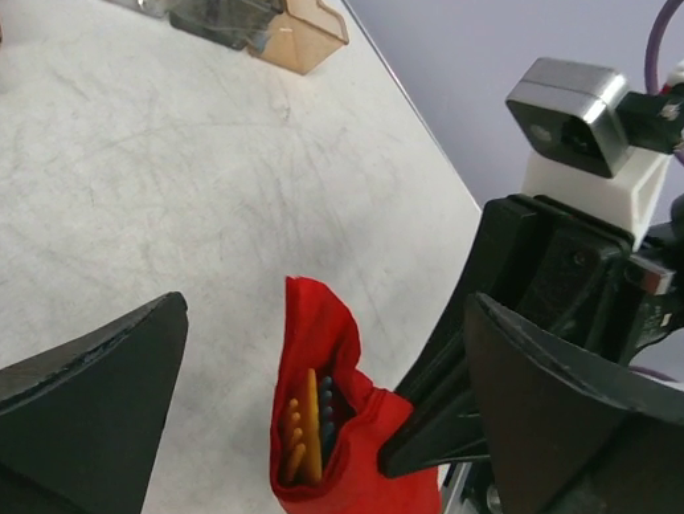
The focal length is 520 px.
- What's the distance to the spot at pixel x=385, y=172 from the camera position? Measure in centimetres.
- 59.1 cm
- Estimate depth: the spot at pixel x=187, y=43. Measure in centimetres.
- 44.9 cm
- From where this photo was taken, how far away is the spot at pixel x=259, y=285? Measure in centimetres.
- 41.7 cm
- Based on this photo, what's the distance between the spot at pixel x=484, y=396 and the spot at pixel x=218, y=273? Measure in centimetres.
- 29.6 cm
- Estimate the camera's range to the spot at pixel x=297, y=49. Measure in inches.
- 19.8 in
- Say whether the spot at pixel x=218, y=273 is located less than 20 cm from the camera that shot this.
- Nope
